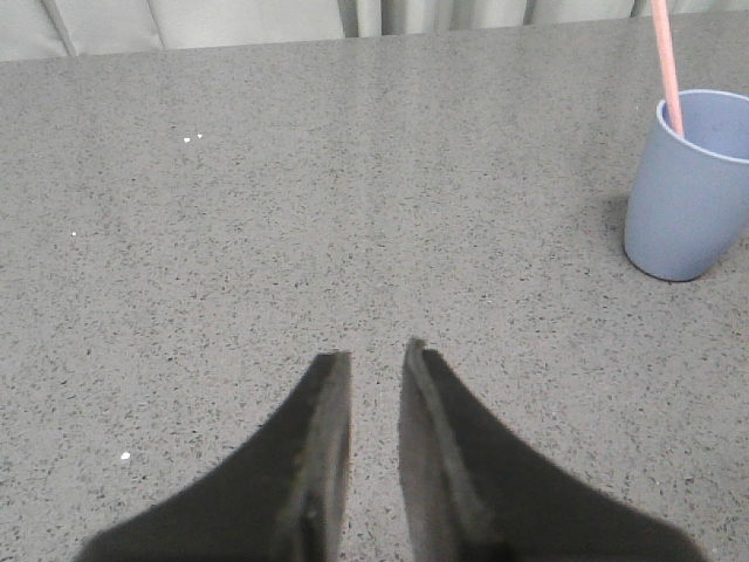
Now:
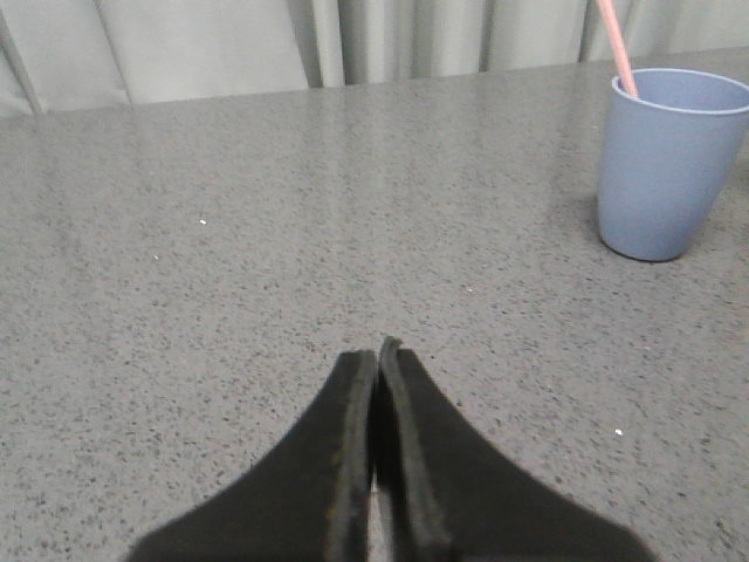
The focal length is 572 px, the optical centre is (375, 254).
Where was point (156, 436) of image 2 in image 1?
[198, 437]
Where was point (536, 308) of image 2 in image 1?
[551, 327]
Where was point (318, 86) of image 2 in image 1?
[354, 35]
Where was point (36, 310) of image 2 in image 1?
[87, 295]
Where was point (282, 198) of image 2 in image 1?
[314, 179]
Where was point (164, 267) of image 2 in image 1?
[202, 255]
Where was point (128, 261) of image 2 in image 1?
[168, 245]
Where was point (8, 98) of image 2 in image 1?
[43, 41]
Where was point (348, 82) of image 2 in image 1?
[385, 31]
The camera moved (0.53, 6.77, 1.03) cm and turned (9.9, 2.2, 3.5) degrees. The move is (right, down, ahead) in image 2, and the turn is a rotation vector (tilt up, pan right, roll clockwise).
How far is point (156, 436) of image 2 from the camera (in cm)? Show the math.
Same point in image 1: (198, 437)
Lens distortion: small
With the camera's turn undone = (198, 437) rotated by (-9.9, -2.2, -3.5) degrees = (175, 569)
Parallax in y = 569 - 436 = 133 px
Pixels from centre = 569 - 254 = 315 px
Depth = (focal length · move down - pixels from centre · move ahead) / parallax = (572 · 6.77 - 315 · 1.03) / 133 = (3872.44 - 324.45) / 133 = 3547.99 / 133 = 26.7 cm
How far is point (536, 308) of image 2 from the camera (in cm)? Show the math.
Same point in image 1: (551, 327)
Lens distortion: small
With the camera's turn undone = (551, 327) rotated by (-9.9, -2.2, -3.5) degrees = (540, 419)
Parallax in y = 419 - 308 = 111 px
Pixels from centre = 419 - 254 = 165 px
Depth = (focal length · move down - pixels from centre · move ahead) / parallax = (572 · 6.77 - 165 · 1.03) / 111 = (3872.44 - 169.95) / 111 = 3702.49 / 111 = 33.4 cm
